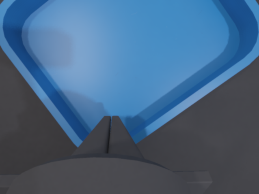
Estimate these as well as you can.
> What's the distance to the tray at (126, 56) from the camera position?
Around 15.3 cm
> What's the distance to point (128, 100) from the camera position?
Around 15.6 cm
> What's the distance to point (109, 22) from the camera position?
Around 15.1 cm
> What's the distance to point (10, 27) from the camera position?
Around 13.9 cm
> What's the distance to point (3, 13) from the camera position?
Around 13.1 cm
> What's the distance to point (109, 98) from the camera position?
Around 15.6 cm
